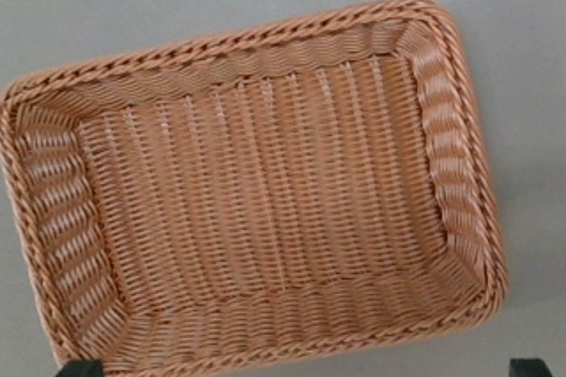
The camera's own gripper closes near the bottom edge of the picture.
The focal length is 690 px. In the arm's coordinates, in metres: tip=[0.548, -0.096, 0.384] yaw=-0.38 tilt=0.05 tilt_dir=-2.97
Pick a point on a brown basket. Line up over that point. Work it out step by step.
Brown basket: pixel (266, 195)
Where the gripper would land: (360, 139)
Offset right in the picture ≈ -0.076 m
Offset up in the picture ≈ -0.043 m
Picture right, in the arm's axes = (cos(yaw), sin(yaw)) = (cos(-0.38), sin(-0.38)) = (0.929, -0.371)
Picture up, in the arm's axes = (-sin(yaw), cos(yaw)) = (0.371, 0.929)
Move = offset right × picture right + offset up × picture up = -0.076 × (0.929, -0.371) + (-0.043) × (0.371, 0.929) = (-0.087, -0.012) m
Goal = tip + move = (0.548, -0.096) + (-0.087, -0.012) = (0.461, -0.108) m
Distance to move = √((-0.087)² + (-0.012)²) = 0.088 m
Lined up before moving (within 0.02 m)? 0.088 ≥ 0.02, so no
